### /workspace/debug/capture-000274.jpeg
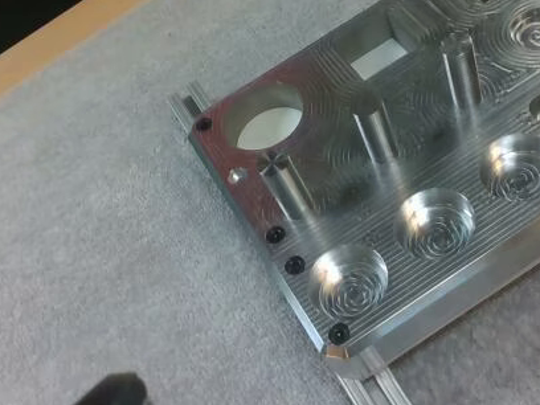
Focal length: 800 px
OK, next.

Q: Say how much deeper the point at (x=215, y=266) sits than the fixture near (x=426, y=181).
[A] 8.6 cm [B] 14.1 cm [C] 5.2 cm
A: [A] 8.6 cm
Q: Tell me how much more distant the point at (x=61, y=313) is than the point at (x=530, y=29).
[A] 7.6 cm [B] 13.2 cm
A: [A] 7.6 cm
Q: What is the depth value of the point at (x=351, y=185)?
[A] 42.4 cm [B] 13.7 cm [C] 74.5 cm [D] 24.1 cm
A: [A] 42.4 cm
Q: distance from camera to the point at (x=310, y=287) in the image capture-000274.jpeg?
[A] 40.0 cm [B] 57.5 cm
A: [A] 40.0 cm
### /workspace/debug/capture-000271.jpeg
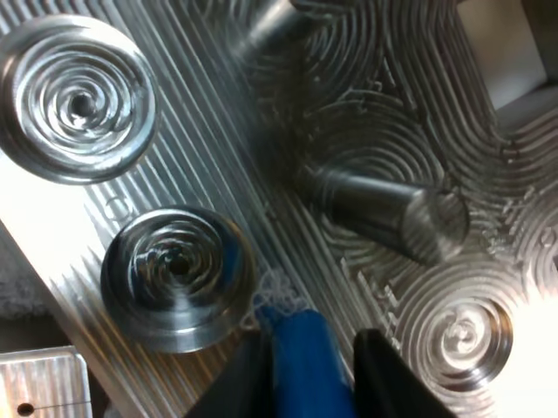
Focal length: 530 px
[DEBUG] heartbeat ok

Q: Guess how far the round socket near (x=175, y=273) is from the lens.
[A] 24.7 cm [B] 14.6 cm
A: [B] 14.6 cm
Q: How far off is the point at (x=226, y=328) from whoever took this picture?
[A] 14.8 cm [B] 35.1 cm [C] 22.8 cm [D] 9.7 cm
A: [A] 14.8 cm
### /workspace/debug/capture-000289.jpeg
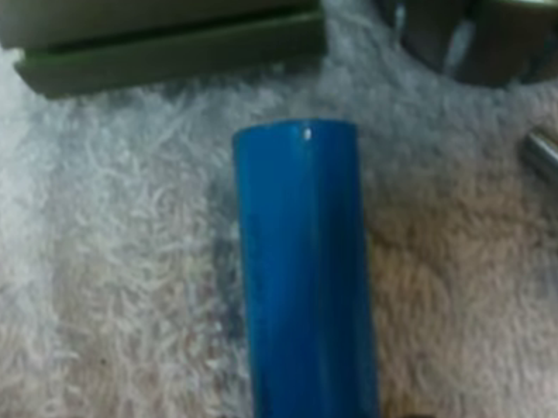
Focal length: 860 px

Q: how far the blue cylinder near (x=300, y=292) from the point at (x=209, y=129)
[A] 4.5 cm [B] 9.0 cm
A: [A] 4.5 cm
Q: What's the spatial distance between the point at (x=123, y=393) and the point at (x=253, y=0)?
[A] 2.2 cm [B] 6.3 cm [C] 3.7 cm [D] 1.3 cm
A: [B] 6.3 cm
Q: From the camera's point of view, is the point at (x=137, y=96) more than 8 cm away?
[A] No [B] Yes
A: [B] Yes
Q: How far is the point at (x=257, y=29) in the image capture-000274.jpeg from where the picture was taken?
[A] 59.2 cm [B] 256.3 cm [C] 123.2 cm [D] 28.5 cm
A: [A] 59.2 cm
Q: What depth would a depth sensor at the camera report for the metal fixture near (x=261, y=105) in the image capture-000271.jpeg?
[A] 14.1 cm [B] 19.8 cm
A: [A] 14.1 cm
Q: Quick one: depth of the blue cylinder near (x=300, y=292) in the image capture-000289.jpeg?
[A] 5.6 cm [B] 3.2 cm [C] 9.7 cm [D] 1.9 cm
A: [C] 9.7 cm
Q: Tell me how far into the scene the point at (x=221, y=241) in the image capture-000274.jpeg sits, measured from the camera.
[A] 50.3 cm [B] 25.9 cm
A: [A] 50.3 cm
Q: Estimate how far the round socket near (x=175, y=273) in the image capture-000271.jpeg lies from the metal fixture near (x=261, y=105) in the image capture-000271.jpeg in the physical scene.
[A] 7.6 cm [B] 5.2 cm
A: [B] 5.2 cm
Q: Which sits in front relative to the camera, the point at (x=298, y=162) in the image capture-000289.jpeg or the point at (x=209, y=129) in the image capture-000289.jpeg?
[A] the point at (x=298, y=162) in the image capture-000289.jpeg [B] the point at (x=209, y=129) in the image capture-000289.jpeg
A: [A] the point at (x=298, y=162) in the image capture-000289.jpeg
